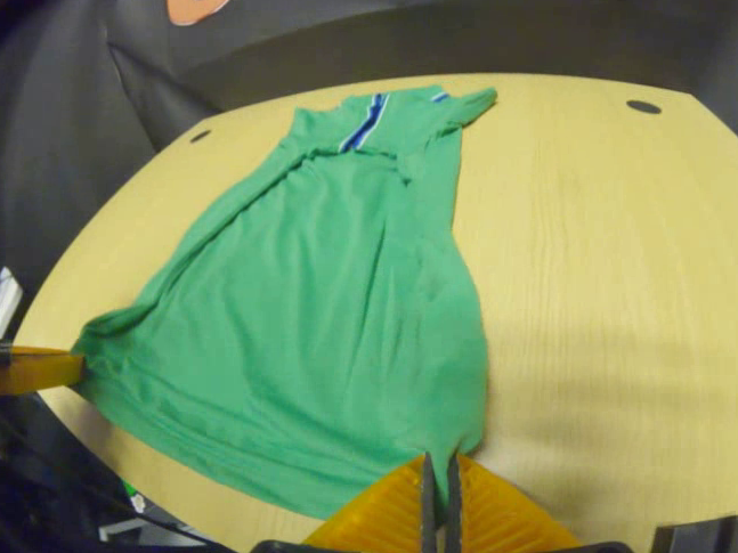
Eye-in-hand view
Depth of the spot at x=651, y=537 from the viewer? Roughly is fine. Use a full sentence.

The spot at x=651, y=537 has a depth from the camera of 89 millimeters.

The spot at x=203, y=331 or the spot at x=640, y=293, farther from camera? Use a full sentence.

Of the spot at x=203, y=331 and the spot at x=640, y=293, the one farther from the camera is the spot at x=203, y=331.

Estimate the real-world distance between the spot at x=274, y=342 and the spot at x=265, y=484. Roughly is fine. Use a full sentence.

The distance of the spot at x=274, y=342 from the spot at x=265, y=484 is about 107 millimeters.

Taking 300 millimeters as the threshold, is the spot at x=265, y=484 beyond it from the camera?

No.

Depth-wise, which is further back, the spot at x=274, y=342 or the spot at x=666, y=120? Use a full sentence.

Out of the spot at x=274, y=342 and the spot at x=666, y=120, the one further from the camera is the spot at x=666, y=120.

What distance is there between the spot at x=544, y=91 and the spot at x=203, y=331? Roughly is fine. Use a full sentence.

A string stretched from the spot at x=544, y=91 to the spot at x=203, y=331 would measure 556 millimeters.

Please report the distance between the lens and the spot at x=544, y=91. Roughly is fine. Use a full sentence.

Seen from the camera, the spot at x=544, y=91 lies at a depth of 437 millimeters.

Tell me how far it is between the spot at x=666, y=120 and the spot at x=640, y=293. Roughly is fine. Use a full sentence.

The spot at x=640, y=293 lies at a distance from the spot at x=666, y=120 of about 361 millimeters.

